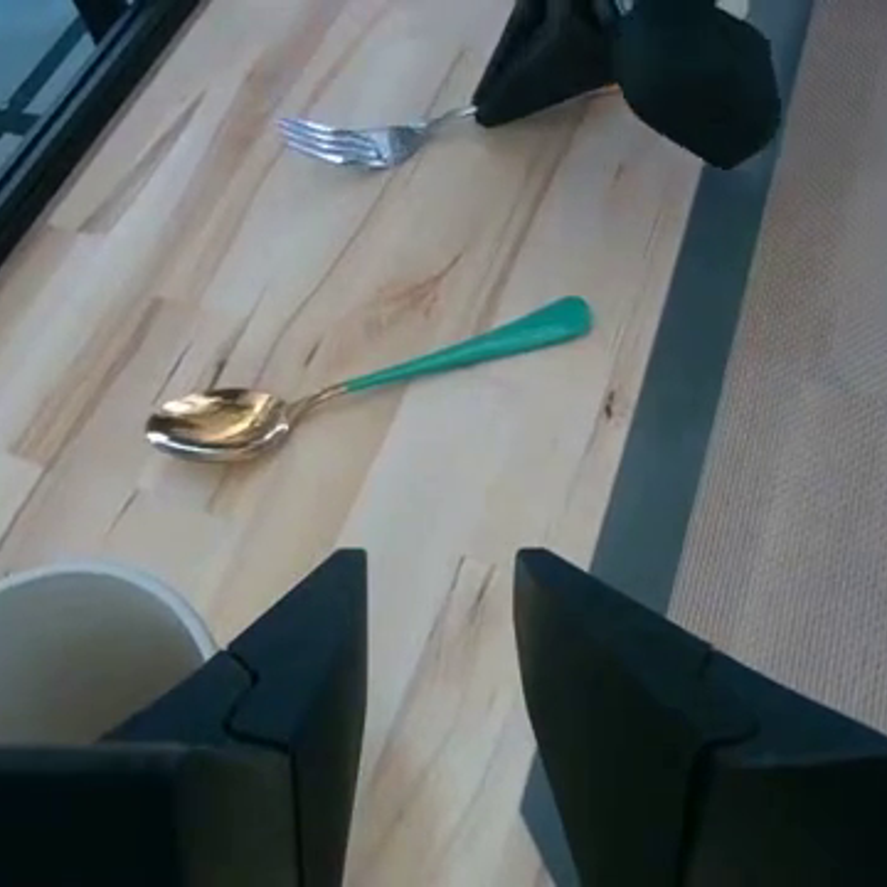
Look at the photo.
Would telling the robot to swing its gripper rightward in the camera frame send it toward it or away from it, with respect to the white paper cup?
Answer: away from it
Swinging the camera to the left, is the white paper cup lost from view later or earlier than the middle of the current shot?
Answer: later
